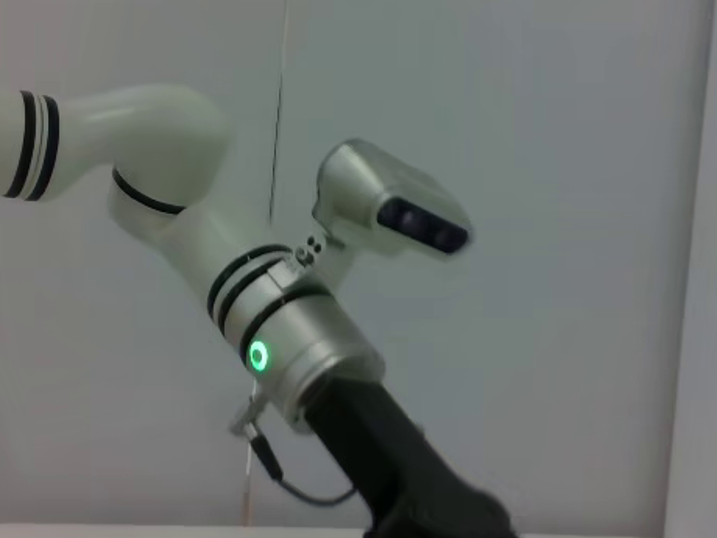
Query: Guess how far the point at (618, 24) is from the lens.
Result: 853 mm
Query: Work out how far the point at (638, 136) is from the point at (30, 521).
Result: 629 mm
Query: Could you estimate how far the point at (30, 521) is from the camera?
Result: 790 mm
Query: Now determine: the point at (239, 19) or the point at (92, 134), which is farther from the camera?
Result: the point at (239, 19)
